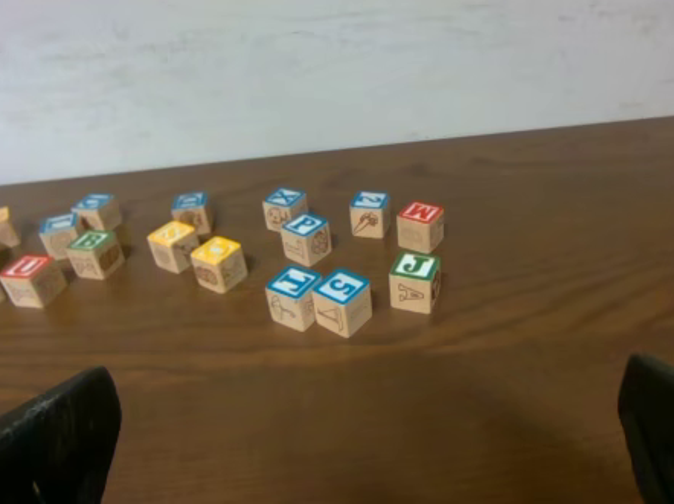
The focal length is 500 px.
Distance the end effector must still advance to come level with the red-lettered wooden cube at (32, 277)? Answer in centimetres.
Approximately 25.6 centimetres.

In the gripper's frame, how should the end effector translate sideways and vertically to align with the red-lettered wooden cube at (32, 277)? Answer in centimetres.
It's 25.4 centimetres left and 12.3 centimetres down in the gripper's frame.

